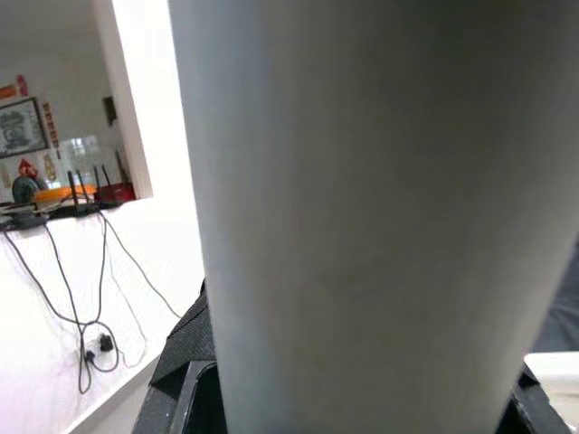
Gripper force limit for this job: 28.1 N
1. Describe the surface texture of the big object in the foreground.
Its surface looks smooth and plain, with soft shading and no clear markings.
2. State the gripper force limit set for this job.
The gripper force limit is 28.1 N.
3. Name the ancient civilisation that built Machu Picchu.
Machu Picchu was built by the Inca civilisation.
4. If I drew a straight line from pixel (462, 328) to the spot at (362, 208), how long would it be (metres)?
About 0.023 meters.
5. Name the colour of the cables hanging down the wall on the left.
Black
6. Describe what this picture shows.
A large, smooth grey object fills most of the close-up view, with black gripper parts at the bottom and, on the left, a white wall with dangling cables below an opening into a room with a framed picture.
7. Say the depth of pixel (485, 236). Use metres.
About 0.049 meters.
